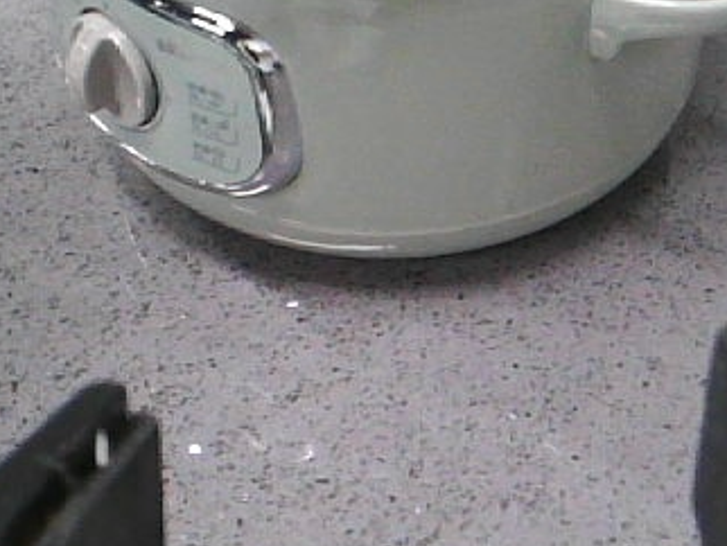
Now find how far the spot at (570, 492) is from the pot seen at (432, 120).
~4.8 inches
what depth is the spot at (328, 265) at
~16.1 inches
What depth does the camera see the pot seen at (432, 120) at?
~13.0 inches
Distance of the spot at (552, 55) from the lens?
~12.8 inches
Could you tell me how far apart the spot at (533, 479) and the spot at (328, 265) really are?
~4.3 inches
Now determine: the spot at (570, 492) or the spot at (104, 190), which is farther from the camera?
The spot at (104, 190)
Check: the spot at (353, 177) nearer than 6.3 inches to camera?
No
